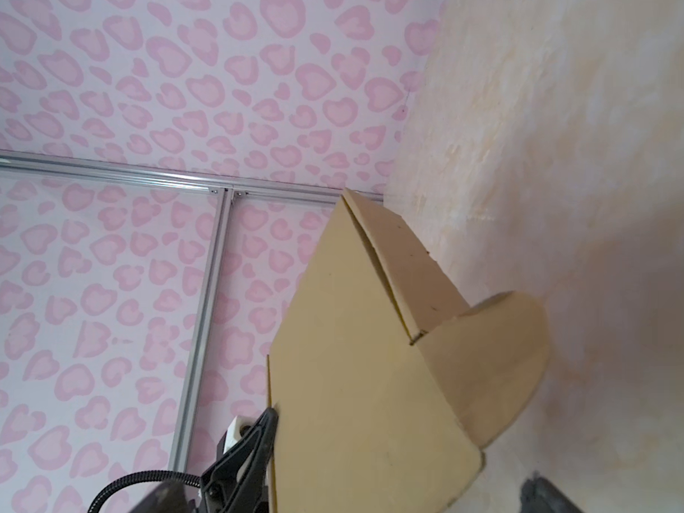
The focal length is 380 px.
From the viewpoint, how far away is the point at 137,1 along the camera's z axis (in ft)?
2.108

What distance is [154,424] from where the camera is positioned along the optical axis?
0.739 meters

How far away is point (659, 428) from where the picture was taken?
0.569 ft

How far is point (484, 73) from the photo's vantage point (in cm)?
42.0

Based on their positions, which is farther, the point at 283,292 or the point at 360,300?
the point at 283,292

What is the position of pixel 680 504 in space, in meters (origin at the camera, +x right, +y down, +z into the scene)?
(0.152, 0.104, 0.158)

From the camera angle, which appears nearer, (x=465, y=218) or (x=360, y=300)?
(x=360, y=300)

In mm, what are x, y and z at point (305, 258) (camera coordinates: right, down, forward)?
(-88, 7, 935)

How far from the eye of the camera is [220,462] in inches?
10.51

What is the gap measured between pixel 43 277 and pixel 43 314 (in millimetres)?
82

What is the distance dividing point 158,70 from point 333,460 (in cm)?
78.0

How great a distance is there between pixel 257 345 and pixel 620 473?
2.388ft

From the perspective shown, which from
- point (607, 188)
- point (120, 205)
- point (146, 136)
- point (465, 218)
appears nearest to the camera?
point (607, 188)

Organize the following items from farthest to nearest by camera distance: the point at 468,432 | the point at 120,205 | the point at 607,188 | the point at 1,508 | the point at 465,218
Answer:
1. the point at 120,205
2. the point at 1,508
3. the point at 465,218
4. the point at 607,188
5. the point at 468,432

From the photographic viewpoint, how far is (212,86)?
29.90 inches

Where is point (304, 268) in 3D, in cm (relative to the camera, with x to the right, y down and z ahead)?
(-9.0, 3.0, 92.4)

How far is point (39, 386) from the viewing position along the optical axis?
0.741m

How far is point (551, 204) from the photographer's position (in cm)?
27.5

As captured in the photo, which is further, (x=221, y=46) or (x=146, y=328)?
(x=146, y=328)

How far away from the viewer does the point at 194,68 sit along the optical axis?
2.402 feet

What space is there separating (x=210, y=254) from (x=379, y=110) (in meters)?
0.475

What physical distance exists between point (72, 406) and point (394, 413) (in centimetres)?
84.1

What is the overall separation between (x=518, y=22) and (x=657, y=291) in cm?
27.2
